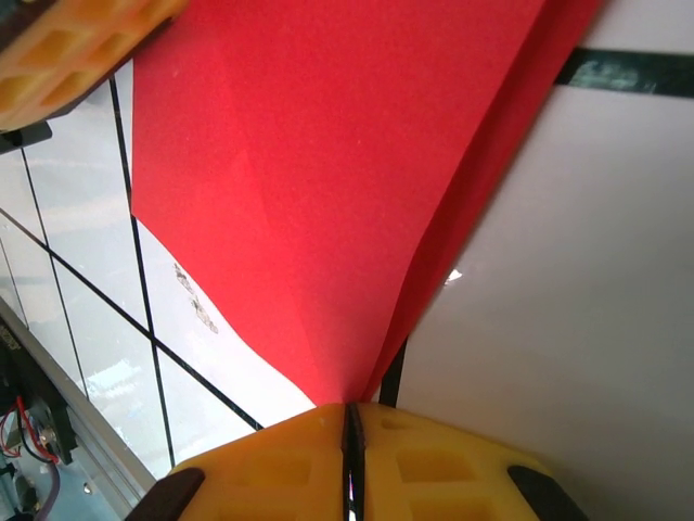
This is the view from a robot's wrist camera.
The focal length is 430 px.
<question>Give the depth of the red sheet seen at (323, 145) relative to the camera. Report lengths in cm.</question>
<answer>7.7 centimeters</answer>
<question>Shift the hand to face the red sheet: how much over and up or down in cm?</question>
<answer>Left: 0.6 centimeters, up: 5.7 centimeters</answer>
